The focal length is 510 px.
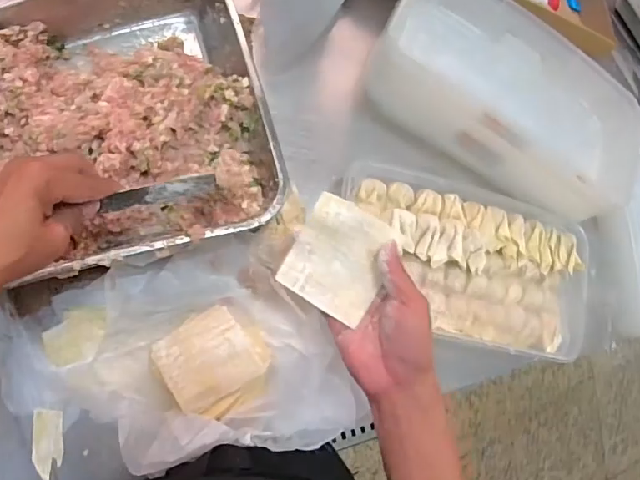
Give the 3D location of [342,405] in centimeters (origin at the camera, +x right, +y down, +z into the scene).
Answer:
(2.5, 16.2, 48.9)

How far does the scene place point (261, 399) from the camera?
0.47 metres

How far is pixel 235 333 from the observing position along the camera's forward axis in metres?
0.48

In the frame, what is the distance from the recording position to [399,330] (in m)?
0.38

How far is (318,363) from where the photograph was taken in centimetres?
48.5

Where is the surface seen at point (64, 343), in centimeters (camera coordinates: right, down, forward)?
(-26.1, 10.1, 47.0)

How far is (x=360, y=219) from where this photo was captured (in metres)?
0.42

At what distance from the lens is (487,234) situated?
558 millimetres

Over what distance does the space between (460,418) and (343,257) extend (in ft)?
4.21

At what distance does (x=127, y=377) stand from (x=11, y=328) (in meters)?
0.14

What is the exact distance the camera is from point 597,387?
1.67 meters

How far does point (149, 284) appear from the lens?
49.1cm

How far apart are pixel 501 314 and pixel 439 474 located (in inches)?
9.50

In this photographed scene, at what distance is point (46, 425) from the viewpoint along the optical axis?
0.45m

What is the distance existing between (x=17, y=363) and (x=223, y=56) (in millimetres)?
399

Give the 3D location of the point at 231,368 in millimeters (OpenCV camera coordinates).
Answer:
(-82, 119, 462)

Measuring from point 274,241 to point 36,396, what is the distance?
29.7 cm
